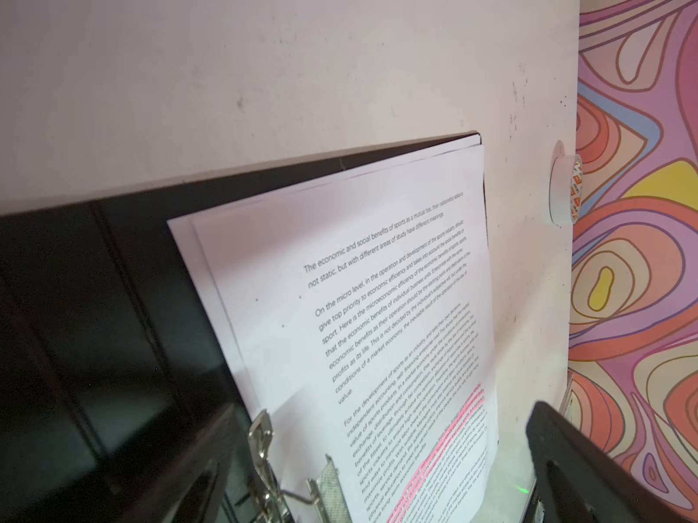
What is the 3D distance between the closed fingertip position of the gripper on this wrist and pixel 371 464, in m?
0.090

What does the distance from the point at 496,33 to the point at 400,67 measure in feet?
0.473

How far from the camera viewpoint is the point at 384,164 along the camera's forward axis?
0.152m

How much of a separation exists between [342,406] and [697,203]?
64.7 centimetres

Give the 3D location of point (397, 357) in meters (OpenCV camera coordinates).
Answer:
(0.030, 0.054, 0.174)

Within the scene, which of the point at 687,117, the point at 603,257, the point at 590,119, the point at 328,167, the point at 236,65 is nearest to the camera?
the point at 236,65

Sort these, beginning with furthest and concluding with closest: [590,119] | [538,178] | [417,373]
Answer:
[590,119], [538,178], [417,373]

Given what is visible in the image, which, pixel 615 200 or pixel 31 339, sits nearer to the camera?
pixel 31 339

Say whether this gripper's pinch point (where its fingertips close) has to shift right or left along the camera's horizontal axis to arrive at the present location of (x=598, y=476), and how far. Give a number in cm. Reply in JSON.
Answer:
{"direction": "right", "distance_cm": 4.7}

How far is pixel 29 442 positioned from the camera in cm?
7.9

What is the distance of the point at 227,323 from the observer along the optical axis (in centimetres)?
10.6

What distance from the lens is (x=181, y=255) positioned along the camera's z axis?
95 millimetres

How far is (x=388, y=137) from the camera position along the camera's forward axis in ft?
0.502

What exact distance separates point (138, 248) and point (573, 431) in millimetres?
129

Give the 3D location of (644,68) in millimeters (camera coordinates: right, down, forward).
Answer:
(478, -292, 421)

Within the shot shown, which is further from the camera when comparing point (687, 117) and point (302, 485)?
point (687, 117)

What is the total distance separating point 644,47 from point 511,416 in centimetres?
57.0

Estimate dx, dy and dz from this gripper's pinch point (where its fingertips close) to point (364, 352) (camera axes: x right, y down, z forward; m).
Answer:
(0.000, -0.005, 0.060)

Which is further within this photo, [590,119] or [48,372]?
[590,119]

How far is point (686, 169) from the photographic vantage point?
0.416m

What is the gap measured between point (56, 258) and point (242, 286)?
46 mm

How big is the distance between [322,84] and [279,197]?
5.0 cm

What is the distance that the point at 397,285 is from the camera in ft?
0.552

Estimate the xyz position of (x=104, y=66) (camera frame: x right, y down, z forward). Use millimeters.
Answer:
(-62, -47, 81)

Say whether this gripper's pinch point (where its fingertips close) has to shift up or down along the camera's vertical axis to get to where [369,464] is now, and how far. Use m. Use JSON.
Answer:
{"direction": "down", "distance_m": 0.056}

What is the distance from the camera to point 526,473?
407mm

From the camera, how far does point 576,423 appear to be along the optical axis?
670mm
